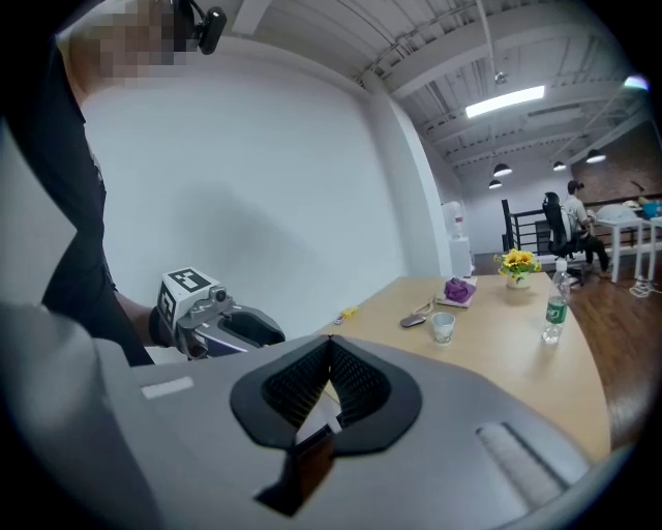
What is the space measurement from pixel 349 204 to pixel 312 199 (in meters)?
0.27

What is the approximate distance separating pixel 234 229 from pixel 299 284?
373 mm

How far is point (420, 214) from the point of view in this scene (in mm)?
1246

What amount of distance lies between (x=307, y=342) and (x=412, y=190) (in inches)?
59.73

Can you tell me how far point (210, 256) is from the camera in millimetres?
505

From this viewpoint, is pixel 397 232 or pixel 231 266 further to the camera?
pixel 397 232

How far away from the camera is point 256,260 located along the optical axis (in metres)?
0.61

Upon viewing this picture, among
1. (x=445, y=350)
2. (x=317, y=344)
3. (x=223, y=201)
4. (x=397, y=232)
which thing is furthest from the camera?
(x=397, y=232)

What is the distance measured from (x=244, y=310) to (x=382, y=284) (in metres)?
1.01

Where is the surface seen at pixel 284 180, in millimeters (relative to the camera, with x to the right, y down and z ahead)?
(-233, -400, 706)

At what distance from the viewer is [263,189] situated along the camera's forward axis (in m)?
0.64

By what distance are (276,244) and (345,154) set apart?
824 mm

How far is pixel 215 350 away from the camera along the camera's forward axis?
0.15 meters

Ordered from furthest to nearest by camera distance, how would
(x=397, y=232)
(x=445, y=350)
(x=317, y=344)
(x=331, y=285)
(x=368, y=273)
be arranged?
(x=397, y=232)
(x=368, y=273)
(x=331, y=285)
(x=445, y=350)
(x=317, y=344)

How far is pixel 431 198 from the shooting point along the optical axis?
50.34 inches

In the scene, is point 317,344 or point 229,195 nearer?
point 317,344

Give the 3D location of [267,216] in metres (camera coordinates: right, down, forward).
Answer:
(-0.287, -0.198, 0.650)

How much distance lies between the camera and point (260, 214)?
2.069ft

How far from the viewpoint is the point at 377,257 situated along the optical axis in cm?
108.4

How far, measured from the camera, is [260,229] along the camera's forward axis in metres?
0.63

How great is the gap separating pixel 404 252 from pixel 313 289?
96.7cm

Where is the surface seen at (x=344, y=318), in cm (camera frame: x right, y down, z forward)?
(6.9, 30.4, 80.6)

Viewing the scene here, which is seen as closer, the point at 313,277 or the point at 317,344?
the point at 317,344
